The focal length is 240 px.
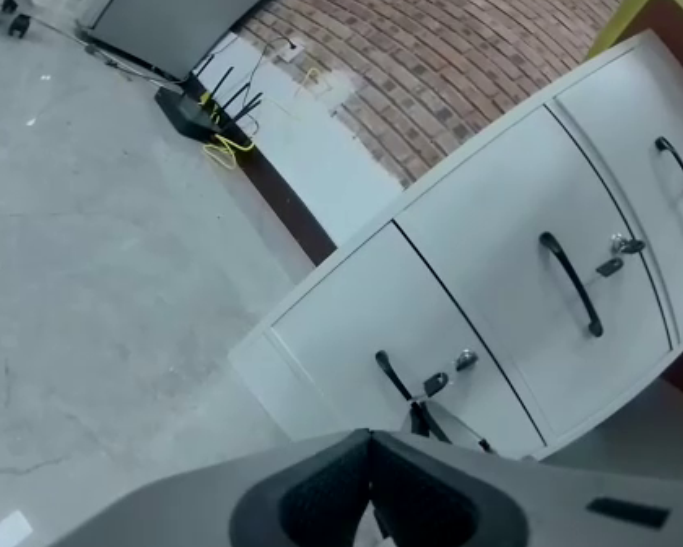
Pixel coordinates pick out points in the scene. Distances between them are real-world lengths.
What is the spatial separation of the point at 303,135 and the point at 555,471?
928mm

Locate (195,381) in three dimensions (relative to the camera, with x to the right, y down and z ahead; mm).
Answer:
(-166, 116, 241)

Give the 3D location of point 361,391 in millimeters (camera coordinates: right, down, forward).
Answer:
(20, 123, 238)

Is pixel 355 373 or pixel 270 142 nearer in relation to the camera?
pixel 355 373

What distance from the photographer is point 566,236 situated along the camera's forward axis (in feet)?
0.55

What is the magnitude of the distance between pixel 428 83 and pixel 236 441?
3.274 ft

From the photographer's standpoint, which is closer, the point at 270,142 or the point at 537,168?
the point at 537,168

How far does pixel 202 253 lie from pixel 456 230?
0.39 metres

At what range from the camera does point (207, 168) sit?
2.072ft

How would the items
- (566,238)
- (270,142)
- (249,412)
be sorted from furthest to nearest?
(270,142) → (249,412) → (566,238)

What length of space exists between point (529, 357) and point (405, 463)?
194 millimetres

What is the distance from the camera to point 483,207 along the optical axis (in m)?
0.19

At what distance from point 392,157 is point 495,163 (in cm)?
60.3

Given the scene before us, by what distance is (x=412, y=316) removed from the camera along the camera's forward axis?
218mm

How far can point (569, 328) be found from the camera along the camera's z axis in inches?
6.66

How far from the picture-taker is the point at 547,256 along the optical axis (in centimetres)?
17.6

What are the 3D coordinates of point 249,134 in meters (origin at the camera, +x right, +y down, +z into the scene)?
(-0.330, -0.502, 0.825)

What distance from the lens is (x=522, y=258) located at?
0.18m

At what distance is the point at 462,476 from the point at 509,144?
24.7 cm

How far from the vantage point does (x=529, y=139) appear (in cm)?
17.5

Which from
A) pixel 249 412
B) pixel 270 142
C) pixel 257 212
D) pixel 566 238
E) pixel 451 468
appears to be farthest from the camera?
pixel 270 142

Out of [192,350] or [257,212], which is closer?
[192,350]

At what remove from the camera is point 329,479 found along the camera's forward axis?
6.3cm
